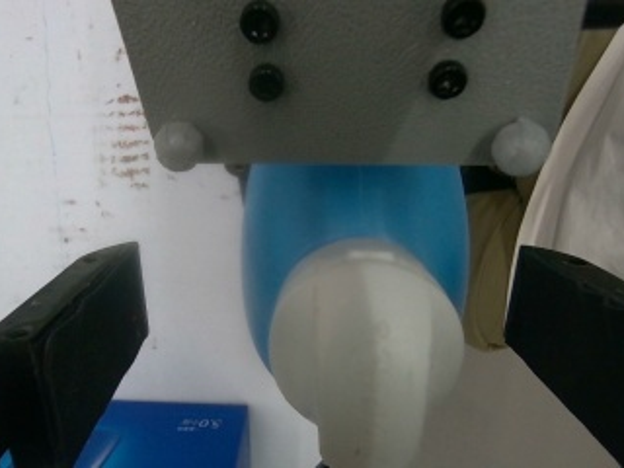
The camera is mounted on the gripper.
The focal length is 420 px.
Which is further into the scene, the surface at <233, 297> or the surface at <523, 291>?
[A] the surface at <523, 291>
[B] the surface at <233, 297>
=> [B]
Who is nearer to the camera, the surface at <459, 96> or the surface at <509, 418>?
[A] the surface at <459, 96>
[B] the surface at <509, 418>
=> [A]
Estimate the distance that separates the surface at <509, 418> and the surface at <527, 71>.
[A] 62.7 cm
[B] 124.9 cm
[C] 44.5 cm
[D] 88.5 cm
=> [B]
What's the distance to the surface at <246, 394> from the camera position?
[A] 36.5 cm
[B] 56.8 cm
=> [A]
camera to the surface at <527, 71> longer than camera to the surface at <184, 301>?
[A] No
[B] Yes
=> [A]
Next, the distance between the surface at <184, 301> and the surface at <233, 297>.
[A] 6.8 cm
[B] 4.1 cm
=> [B]
